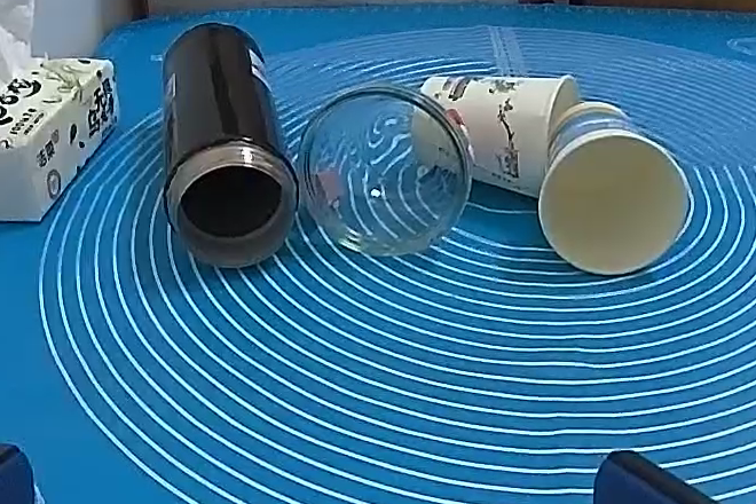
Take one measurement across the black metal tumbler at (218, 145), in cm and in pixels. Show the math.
Real size: about 5.8 cm
Endpoints: (164, 146), (279, 144)
Size in pixels = sqrt((279 - 164)^2 + (146 - 144)^2) = 115 px
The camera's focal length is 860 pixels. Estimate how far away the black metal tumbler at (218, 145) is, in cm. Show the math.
Distance from the camera = focal length * real size / size in pixels = 860 * 5.8 / 115 = 43.4 cm
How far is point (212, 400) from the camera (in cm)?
34.3
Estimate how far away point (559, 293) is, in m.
0.387
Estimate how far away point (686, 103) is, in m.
0.562
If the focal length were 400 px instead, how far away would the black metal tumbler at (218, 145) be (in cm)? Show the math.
Distance from the camera = focal length * real size / size in pixels = 400 * 5.8 / 115 = 20.2 cm
